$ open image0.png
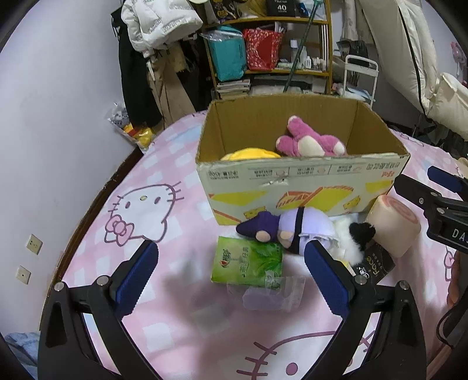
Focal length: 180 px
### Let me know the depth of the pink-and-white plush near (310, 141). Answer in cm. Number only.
23.3

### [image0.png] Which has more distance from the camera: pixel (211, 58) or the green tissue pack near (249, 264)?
pixel (211, 58)

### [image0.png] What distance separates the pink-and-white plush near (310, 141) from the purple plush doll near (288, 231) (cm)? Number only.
14.4

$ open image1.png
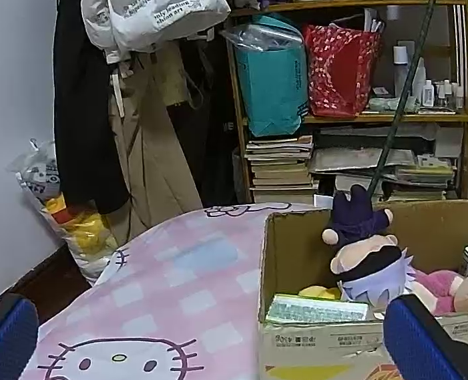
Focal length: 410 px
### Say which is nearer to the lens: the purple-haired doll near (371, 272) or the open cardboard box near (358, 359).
open cardboard box

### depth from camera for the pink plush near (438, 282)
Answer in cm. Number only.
32.2

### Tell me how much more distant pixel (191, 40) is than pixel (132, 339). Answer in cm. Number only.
83.5

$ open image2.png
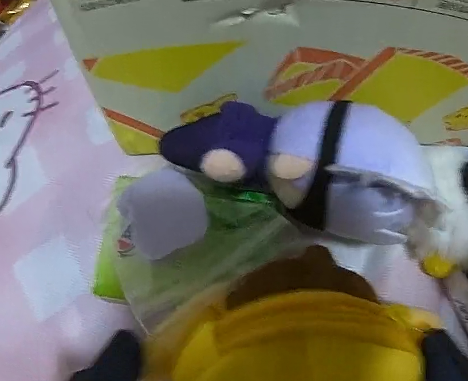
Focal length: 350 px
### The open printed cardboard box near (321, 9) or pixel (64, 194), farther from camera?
pixel (64, 194)

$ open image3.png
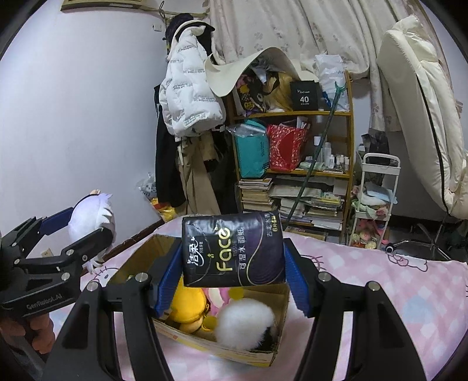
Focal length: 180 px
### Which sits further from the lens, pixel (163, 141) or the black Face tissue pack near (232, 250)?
pixel (163, 141)

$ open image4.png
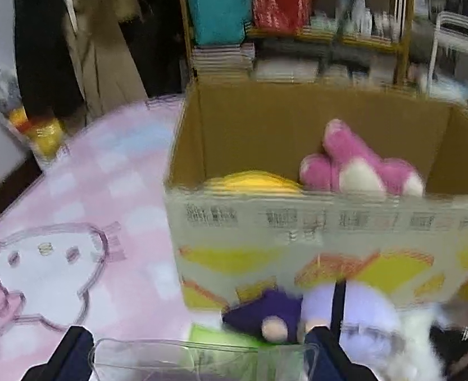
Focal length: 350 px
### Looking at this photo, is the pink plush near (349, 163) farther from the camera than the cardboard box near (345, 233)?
Yes.

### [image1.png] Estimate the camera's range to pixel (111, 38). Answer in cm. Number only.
91.6

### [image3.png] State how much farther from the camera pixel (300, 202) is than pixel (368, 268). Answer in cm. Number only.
73.9

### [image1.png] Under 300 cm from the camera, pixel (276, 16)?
Yes.

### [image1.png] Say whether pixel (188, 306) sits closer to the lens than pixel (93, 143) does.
Yes.

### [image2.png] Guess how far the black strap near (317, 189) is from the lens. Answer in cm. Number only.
10.8

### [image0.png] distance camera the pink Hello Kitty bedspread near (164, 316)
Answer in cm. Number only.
16.3

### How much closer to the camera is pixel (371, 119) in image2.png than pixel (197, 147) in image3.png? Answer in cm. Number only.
97.0

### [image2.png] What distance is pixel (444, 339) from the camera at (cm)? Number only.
8.6

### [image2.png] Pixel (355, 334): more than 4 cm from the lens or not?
Yes.

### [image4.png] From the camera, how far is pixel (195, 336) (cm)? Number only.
19.3

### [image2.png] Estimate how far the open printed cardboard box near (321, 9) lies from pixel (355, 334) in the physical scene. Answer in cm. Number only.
9.9

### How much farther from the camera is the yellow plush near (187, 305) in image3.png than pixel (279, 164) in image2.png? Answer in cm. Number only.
12.7

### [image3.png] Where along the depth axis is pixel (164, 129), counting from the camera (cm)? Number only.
98.0

